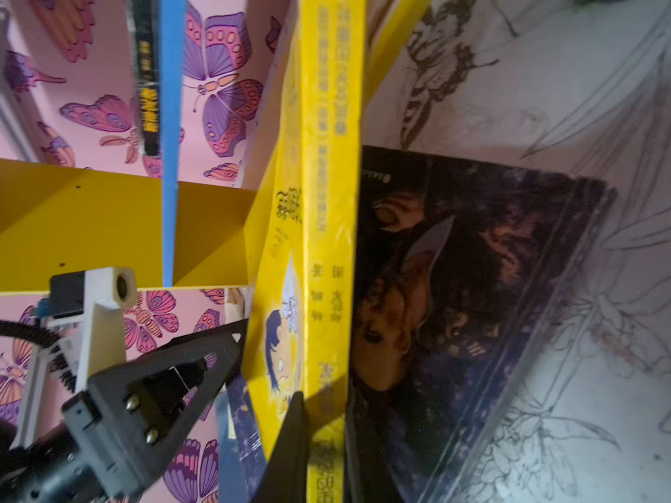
**Question:** Along the viewing direction, how far away is the surface at (x=456, y=482)?
A: 34mm
B: 51mm
C: 77mm
D: 115mm
**Answer:** D

**Question:** what's the real distance the surface at (x=467, y=29) to the surface at (x=347, y=56)
A: 132mm
B: 92mm
**Answer:** A

**Question:** What depth would a depth sensor at the camera report for the surface at (x=347, y=56)?
A: 31mm
B: 60mm
**Answer:** B

**Question:** Need depth of the surface at (x=142, y=245) from the camera.
A: 1445mm
B: 800mm
C: 443mm
D: 245mm
**Answer:** C

